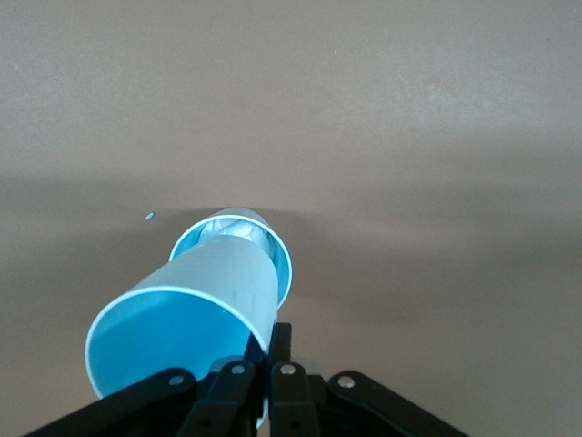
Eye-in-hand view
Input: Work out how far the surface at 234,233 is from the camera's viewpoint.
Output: Looks like 0.265 metres.
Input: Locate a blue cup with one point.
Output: 186,319
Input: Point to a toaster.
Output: I can't tell, because I don't see any toaster.
